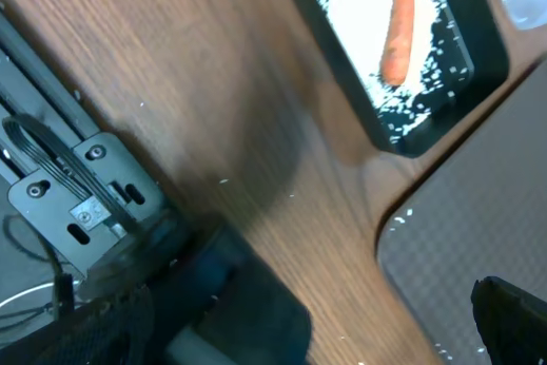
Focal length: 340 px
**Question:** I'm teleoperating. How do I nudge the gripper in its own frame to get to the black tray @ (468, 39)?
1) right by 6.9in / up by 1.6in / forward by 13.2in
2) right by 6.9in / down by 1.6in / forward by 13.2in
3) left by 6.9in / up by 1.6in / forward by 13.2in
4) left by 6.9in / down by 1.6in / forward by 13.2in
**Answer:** 1)

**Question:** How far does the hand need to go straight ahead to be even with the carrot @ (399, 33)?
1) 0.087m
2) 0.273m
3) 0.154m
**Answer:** 2)

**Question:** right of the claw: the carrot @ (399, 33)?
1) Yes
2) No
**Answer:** 1)

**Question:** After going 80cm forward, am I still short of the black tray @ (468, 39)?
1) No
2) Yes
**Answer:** 1)

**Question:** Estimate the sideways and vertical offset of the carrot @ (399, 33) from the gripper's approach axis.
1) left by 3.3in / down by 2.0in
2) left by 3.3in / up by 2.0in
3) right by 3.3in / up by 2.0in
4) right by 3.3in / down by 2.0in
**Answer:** 3)

